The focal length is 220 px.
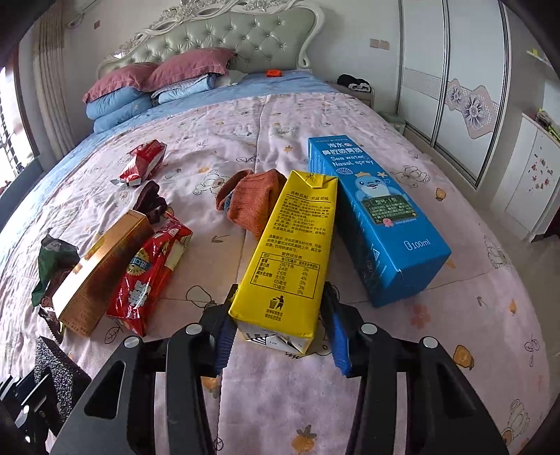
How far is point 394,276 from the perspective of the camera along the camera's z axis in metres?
0.098

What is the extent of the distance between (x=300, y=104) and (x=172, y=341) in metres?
0.560

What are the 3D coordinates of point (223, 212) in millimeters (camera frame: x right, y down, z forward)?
(-54, -23, 205)

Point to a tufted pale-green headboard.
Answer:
(224, 39)

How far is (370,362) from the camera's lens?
0.059 meters

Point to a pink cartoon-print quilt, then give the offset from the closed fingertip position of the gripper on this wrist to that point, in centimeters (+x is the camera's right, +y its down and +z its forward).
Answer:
(350, 385), offset (3.9, 4.7, -3.6)

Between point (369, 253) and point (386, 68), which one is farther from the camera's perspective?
point (386, 68)

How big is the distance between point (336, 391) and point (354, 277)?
3.12 inches

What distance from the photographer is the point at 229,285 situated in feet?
0.491

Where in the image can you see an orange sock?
(252,200)

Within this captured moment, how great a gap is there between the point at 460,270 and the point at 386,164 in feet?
0.575

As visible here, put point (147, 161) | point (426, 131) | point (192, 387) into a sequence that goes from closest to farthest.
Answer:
point (192, 387) → point (147, 161) → point (426, 131)

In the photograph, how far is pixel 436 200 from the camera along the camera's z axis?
19.9 centimetres

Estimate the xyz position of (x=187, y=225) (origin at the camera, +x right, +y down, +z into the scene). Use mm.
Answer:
(-89, -10, 196)

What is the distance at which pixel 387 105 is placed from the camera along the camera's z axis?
62.67 inches

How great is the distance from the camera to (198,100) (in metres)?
0.838

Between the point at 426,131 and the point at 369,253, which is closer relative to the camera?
the point at 369,253

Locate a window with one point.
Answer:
(11, 116)

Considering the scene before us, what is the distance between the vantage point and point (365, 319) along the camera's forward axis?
0.122 meters

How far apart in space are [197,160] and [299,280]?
0.276 m

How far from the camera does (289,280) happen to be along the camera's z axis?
97 mm

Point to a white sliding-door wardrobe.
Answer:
(455,70)
